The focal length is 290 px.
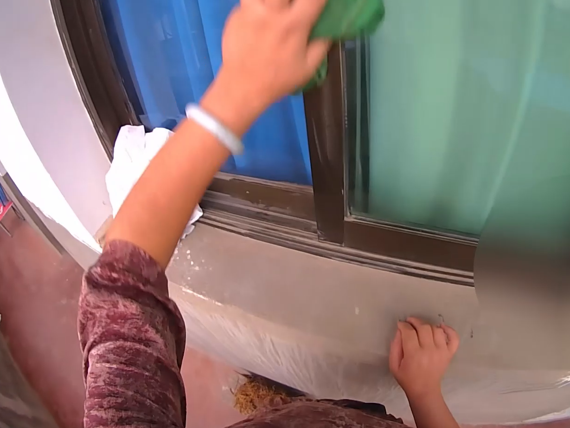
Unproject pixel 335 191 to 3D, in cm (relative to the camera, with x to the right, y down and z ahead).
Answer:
(7.7, -3.5, 43.3)

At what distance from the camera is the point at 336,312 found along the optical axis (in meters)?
0.472

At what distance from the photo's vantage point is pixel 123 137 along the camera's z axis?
0.581 metres

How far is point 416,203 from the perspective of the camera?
1.998ft

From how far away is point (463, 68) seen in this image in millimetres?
359

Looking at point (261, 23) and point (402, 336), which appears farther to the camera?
point (402, 336)

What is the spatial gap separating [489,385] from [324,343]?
0.365m

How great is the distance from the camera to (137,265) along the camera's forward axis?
0.253 metres

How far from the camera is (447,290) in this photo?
0.456 meters

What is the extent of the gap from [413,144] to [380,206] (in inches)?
7.95

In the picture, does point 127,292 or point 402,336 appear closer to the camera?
point 127,292

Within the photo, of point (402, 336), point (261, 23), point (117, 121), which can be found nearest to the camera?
point (261, 23)

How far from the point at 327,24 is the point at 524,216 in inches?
17.97

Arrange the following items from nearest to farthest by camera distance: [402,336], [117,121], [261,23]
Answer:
1. [261,23]
2. [402,336]
3. [117,121]

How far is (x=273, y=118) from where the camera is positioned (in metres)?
0.587

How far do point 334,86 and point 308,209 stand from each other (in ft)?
0.945

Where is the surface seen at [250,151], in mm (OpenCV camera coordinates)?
(-79, -139, 631)

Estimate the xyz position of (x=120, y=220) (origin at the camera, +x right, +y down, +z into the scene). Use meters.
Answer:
(-0.164, 0.009, 0.253)

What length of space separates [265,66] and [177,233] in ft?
0.614

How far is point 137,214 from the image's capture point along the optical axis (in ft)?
0.827

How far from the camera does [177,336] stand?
0.880 ft

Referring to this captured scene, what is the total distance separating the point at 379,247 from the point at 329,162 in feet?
1.113
